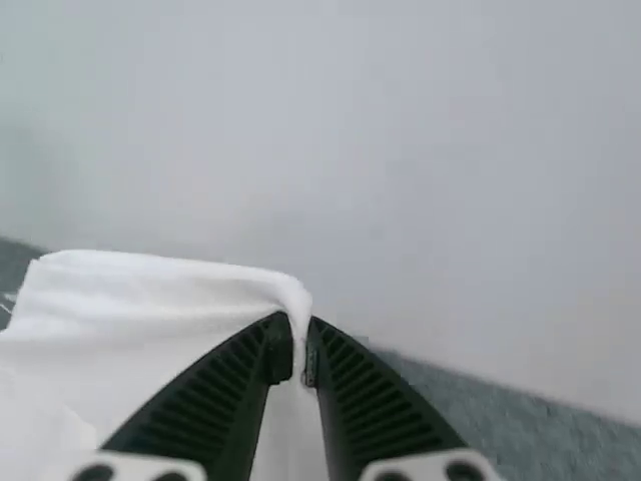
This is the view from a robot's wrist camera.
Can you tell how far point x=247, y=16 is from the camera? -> Approximately 24.2 cm
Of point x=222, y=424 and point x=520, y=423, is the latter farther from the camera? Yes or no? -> Yes
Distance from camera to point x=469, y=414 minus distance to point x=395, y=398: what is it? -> Approximately 29.9 cm
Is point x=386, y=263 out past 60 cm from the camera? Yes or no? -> No
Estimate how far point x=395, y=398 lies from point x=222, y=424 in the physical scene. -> Approximately 3.5 cm
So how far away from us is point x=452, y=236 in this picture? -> Approximately 34.1 cm
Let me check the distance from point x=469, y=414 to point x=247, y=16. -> Approximately 35.1 cm
